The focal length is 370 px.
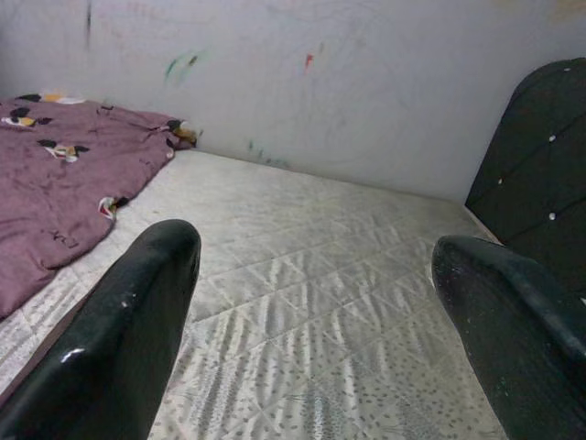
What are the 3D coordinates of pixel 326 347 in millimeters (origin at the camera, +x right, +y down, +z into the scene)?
(52, 217, 622)

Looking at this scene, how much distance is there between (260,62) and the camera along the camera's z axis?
123.7 cm

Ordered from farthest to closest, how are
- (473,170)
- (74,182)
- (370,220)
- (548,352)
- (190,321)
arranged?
(473,170)
(370,220)
(74,182)
(190,321)
(548,352)

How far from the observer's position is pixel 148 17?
1188 millimetres

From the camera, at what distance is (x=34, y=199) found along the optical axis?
800 millimetres

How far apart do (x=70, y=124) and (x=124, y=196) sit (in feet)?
1.49

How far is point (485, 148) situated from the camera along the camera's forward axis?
131.9cm

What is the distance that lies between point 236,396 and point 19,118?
44.03 inches

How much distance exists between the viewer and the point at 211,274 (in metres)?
0.73

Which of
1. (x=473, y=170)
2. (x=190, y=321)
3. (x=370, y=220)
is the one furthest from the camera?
(x=473, y=170)

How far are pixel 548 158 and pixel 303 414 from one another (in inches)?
38.41

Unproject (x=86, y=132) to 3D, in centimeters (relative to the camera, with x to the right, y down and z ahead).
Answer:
(-65.0, -26.9, 114.6)

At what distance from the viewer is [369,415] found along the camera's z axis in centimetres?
52.4

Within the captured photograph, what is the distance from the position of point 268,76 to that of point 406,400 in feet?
3.48

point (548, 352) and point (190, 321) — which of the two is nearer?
point (548, 352)

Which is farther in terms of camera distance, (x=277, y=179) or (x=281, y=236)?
(x=277, y=179)

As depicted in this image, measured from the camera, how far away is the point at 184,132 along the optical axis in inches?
50.72

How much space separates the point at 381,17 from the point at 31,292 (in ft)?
3.87

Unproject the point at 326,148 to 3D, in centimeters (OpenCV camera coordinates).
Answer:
(11.2, -25.5, 134.6)

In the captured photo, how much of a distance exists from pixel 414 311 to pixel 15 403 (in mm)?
790

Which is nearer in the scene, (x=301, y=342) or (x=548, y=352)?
(x=548, y=352)

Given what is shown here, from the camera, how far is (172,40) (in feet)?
3.98

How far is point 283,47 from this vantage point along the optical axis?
1216 mm
